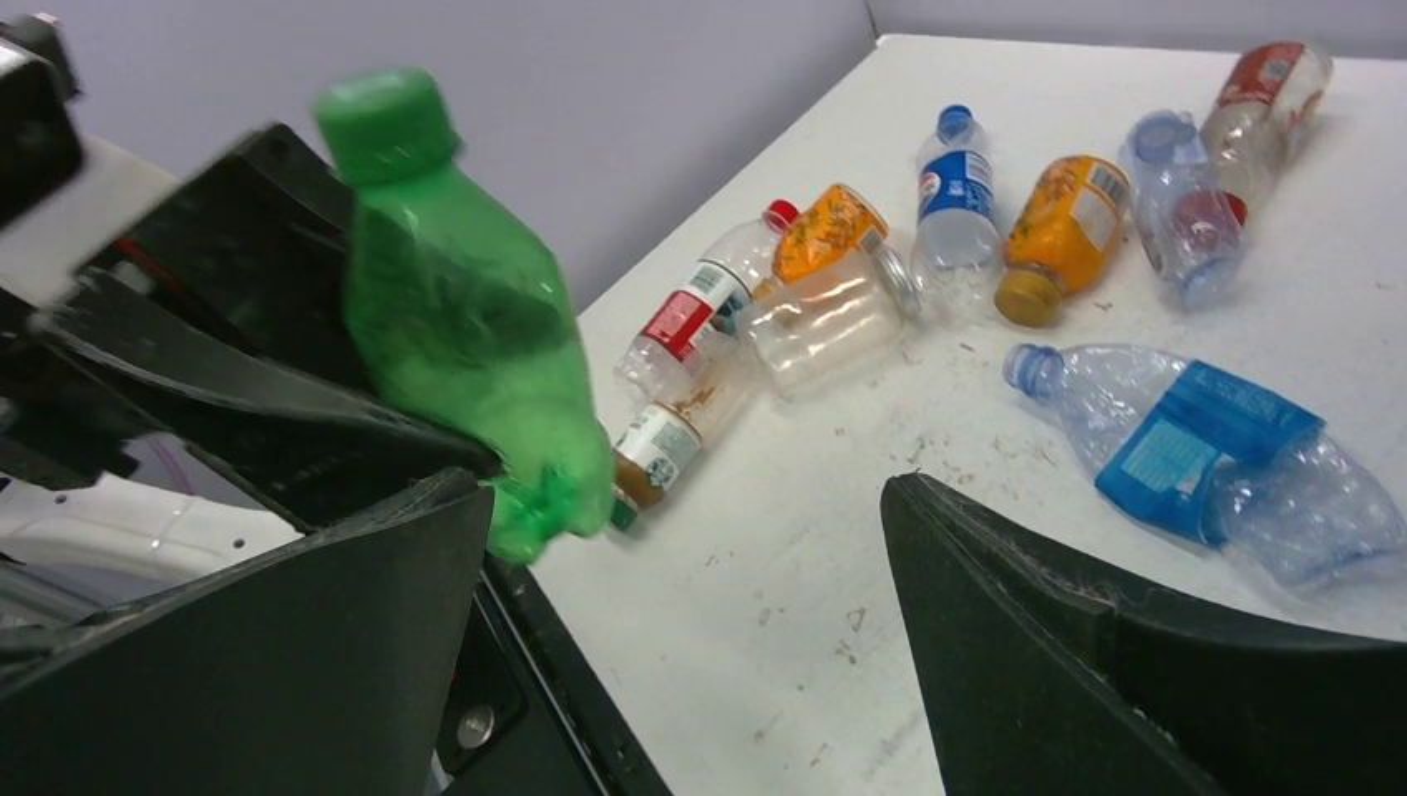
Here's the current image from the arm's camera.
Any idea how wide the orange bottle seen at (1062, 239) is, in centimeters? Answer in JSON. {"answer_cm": 6.3}
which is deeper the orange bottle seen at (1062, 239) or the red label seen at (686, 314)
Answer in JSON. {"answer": "red label"}
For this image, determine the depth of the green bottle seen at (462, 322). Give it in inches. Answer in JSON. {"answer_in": 7.7}
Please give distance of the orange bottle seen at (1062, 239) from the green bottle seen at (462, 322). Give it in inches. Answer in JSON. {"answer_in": 16.7}
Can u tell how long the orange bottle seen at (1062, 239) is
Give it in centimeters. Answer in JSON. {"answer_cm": 12.3}
